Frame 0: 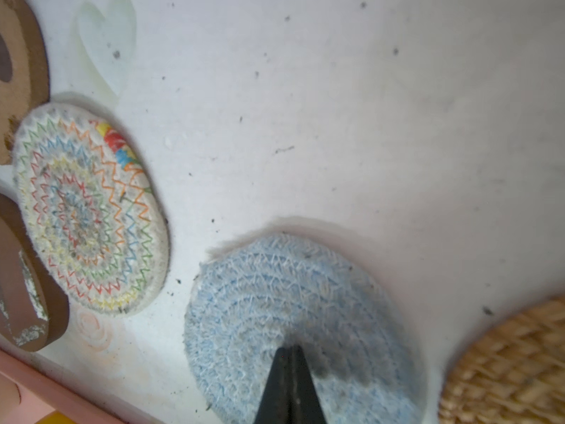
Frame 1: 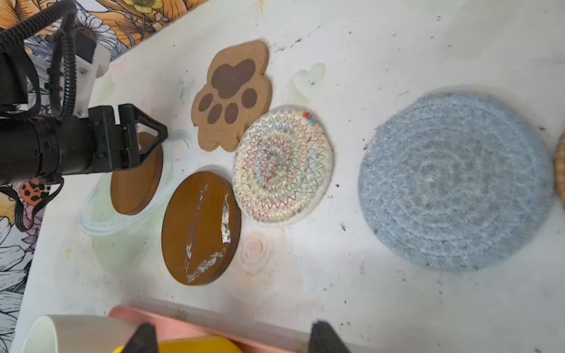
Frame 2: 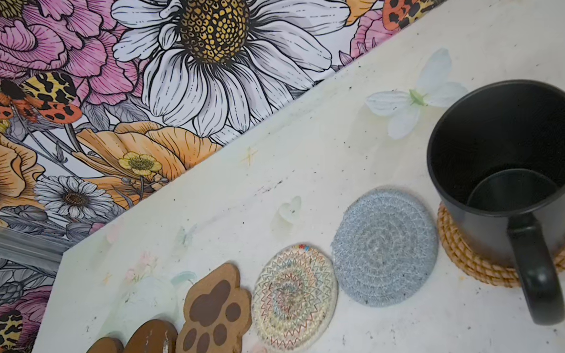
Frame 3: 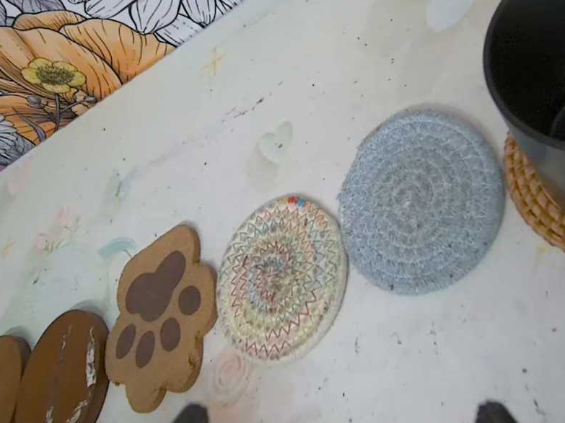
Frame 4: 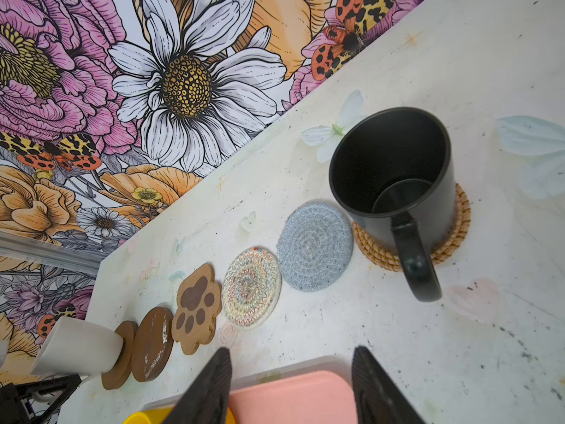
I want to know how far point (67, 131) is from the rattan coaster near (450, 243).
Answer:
60.9 centimeters
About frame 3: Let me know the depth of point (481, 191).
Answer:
25.7 centimeters
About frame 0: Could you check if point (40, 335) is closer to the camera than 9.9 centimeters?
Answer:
no
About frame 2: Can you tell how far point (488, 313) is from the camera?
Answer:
20.6 centimeters
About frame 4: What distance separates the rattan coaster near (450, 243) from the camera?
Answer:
20.3 centimeters
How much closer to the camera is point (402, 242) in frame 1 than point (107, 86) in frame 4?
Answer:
16.5 centimeters
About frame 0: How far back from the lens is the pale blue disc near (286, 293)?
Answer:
8.8 centimeters
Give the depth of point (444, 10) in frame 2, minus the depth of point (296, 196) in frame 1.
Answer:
9.5 centimeters
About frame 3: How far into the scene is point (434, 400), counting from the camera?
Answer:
25.1 centimeters
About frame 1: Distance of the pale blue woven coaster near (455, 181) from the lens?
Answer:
22.7 centimeters
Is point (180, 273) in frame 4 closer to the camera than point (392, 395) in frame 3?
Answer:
no
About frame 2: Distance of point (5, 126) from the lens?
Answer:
56.1 centimeters
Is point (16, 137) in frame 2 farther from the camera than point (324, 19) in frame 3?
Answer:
yes
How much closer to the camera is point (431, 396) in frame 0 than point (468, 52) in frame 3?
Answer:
21.2 centimeters
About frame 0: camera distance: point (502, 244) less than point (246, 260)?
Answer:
yes
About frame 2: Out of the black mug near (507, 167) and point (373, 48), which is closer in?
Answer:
the black mug near (507, 167)
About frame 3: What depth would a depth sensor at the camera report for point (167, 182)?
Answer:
45.4 centimeters
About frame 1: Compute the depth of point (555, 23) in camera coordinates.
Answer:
22.3 centimeters
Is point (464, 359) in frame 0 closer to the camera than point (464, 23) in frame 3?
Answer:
yes
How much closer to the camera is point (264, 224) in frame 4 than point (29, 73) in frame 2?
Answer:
13.3 centimeters
